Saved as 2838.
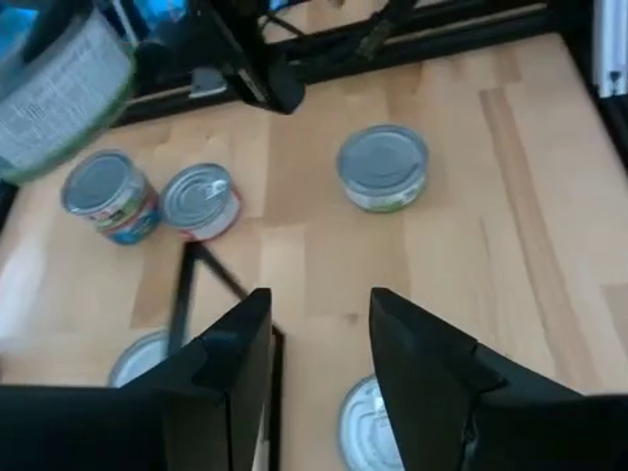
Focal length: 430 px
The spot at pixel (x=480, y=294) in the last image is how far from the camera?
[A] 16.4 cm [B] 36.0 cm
B
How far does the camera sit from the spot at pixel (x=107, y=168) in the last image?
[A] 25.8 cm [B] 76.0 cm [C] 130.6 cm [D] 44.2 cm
D
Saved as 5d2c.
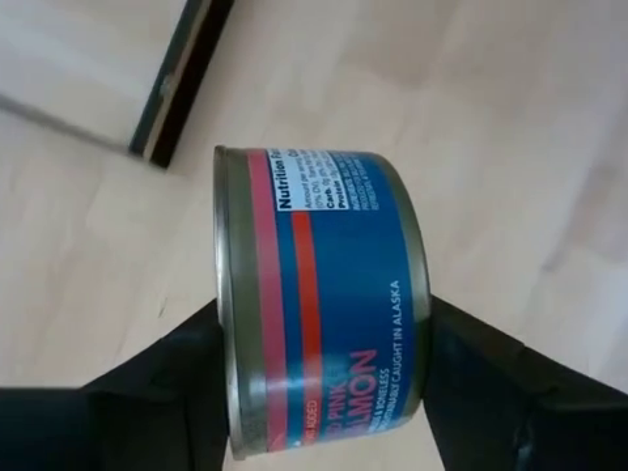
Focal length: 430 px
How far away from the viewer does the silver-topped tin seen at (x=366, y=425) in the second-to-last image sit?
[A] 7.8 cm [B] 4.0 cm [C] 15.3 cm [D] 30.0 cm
D
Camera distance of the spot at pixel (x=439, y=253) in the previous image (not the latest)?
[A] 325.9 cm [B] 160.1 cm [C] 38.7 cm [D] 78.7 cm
C
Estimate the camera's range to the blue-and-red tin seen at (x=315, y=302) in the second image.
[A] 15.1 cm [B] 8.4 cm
B
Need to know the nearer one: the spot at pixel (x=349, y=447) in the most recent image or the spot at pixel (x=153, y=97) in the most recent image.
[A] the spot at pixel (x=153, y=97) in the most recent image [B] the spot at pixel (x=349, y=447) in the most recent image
A
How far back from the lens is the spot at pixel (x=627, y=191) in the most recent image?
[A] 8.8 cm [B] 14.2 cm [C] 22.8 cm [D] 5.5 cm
C
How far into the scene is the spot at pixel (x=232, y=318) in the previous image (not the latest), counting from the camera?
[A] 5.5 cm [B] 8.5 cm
B
